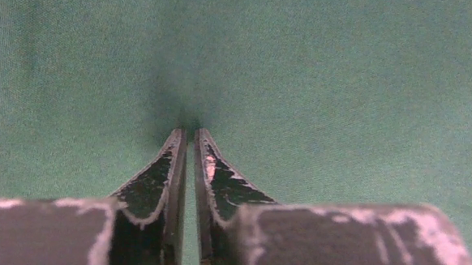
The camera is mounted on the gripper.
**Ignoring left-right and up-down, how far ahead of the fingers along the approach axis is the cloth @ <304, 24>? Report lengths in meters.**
0.025m

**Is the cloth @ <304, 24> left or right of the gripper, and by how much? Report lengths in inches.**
right 1.8in

